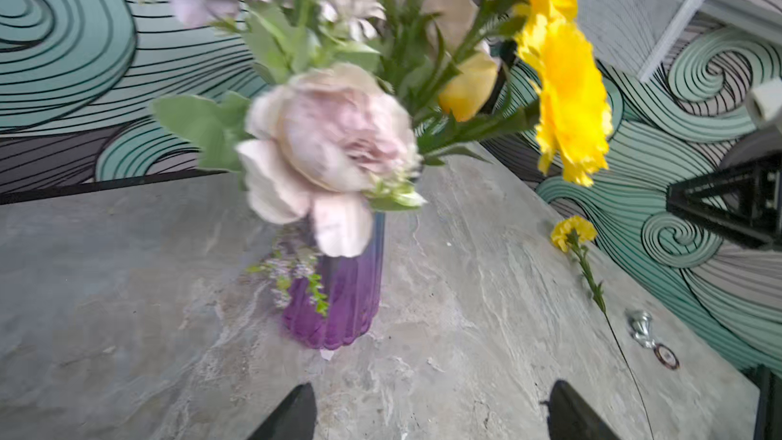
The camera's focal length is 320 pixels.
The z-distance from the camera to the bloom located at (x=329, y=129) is 10.8 cm.
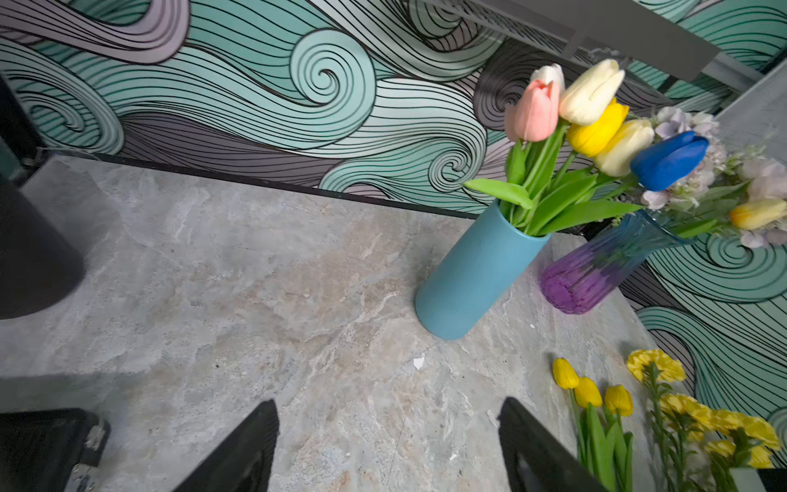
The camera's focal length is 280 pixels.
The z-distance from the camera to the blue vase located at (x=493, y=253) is 31.1 cm.
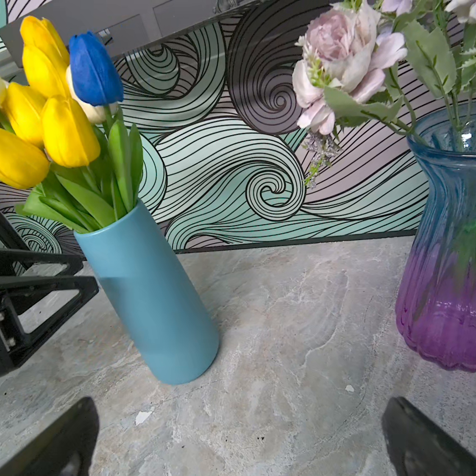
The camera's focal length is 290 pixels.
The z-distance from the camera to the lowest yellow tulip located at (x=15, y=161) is 19.5 cm.
